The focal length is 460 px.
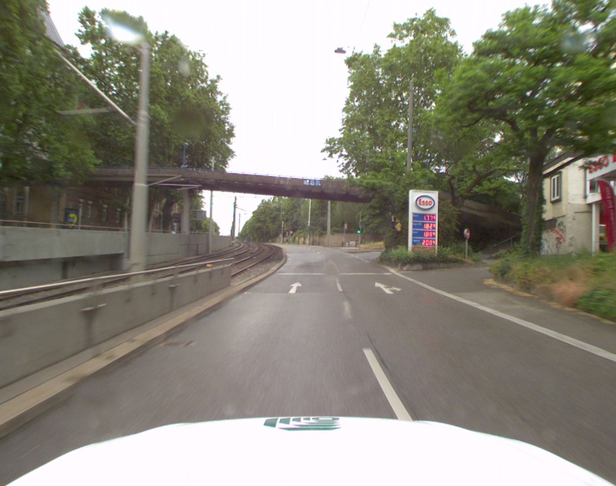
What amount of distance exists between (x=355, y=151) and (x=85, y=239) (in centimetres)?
2308

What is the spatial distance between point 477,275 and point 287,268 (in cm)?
1151

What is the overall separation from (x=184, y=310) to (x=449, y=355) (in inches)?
218

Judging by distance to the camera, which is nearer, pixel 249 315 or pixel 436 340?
pixel 436 340

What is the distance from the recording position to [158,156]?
149 feet

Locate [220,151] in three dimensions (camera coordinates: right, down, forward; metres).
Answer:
(-11.72, -12.00, 60.93)

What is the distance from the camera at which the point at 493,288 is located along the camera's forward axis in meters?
15.8

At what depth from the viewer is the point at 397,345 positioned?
7107mm

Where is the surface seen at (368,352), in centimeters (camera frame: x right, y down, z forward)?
(84, 153, 657)

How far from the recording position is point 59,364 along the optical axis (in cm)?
524

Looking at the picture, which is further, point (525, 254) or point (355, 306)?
point (525, 254)

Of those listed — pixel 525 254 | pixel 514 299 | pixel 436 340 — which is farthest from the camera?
pixel 525 254

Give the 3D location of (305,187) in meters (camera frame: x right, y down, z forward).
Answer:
(-0.31, -4.37, 37.04)

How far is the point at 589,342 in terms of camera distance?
24.3ft

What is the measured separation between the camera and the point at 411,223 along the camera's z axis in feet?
93.2

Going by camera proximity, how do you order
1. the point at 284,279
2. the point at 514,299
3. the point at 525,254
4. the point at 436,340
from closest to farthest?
the point at 436,340 < the point at 514,299 < the point at 525,254 < the point at 284,279

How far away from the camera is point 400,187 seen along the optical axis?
30.2 m

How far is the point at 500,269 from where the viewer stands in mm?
17559

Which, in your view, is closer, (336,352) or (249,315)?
(336,352)

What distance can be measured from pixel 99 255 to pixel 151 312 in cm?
1725

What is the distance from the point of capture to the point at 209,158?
58.8 m

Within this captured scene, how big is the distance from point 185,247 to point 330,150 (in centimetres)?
1486

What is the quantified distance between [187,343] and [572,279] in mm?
10286
